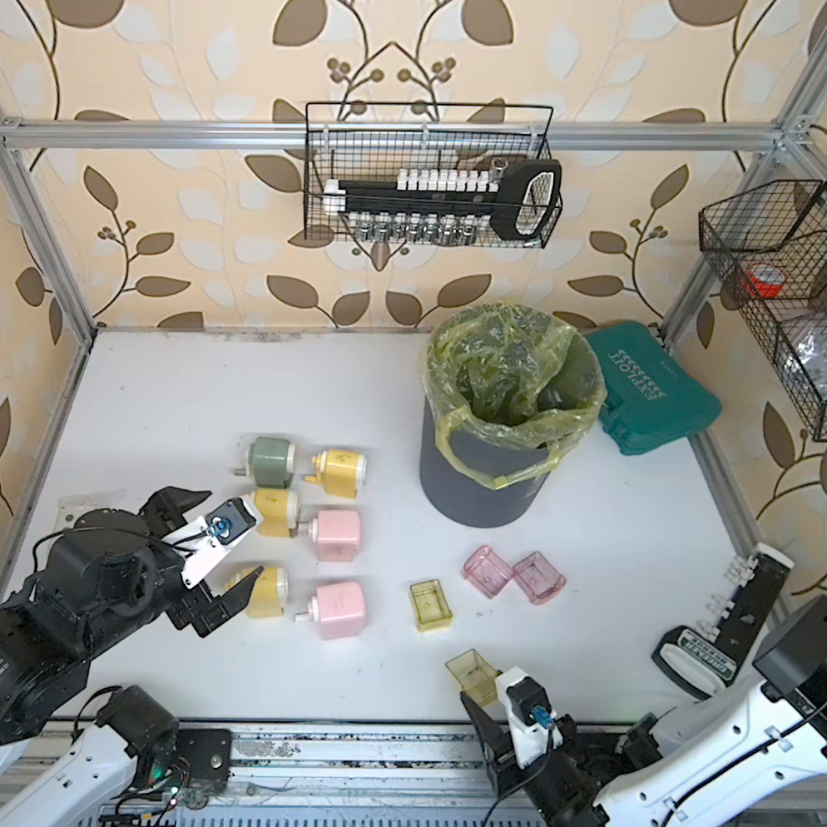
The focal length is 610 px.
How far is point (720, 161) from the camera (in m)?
0.981
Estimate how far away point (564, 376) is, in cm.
83.9
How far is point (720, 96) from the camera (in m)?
0.902
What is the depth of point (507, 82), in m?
0.885
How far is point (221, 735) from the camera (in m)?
0.771
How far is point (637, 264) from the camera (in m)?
1.140
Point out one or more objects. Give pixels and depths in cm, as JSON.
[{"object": "pink transparent shavings tray", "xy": [483, 567], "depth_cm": 91.7}, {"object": "yellow transparent shavings tray", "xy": [433, 612], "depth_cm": 87.5}, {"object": "green plastic tool case", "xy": [655, 398], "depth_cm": 105.6}, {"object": "clear plastic bag", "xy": [824, 351], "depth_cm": 73.8}, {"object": "socket set holder black", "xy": [514, 200], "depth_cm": 84.8}, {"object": "green plastic bin liner", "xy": [508, 387], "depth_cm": 90.5}]
